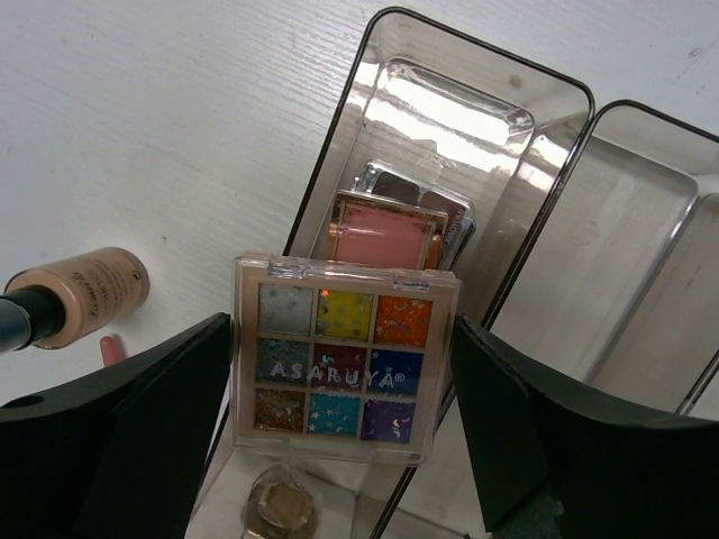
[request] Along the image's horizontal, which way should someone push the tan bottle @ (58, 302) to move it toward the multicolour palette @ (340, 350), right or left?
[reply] right
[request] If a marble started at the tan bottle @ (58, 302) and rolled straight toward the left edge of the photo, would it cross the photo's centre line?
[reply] no
